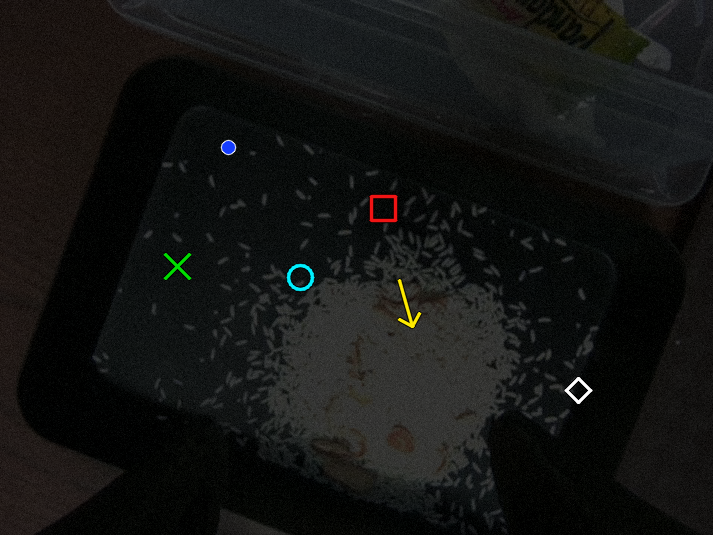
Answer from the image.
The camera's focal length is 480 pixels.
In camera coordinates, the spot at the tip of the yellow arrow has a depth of 10.0 inches.
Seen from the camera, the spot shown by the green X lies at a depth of 10.1 inches.
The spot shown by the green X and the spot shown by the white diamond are 8.8 inches apart.
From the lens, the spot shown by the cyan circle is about 10.0 inches away.
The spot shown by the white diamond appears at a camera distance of 10.0 inches.
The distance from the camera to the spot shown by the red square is 10.0 inches.
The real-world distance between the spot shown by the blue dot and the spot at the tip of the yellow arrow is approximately 5.3 inches.
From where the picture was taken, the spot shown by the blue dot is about 10.1 inches away.
